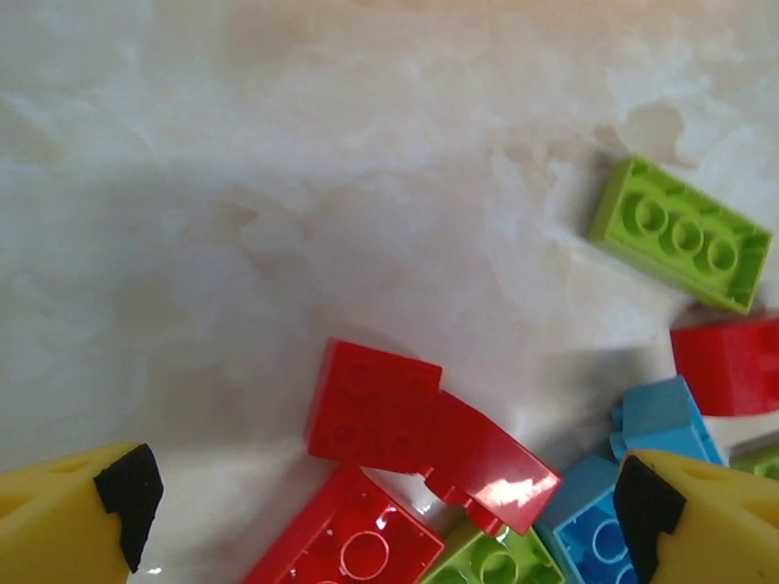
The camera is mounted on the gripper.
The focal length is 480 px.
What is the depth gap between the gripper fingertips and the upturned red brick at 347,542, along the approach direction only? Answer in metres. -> 0.016 metres
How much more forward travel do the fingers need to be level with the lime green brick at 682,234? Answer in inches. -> 3.7 inches
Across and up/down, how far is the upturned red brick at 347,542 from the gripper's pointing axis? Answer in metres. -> left 0.010 metres, down 0.043 metres
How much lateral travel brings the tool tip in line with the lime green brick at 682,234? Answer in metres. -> right 0.107 metres
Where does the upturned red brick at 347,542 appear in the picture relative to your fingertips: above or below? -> below
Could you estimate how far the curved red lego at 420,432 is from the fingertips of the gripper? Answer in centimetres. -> 3.8 centimetres
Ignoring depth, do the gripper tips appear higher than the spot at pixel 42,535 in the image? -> yes
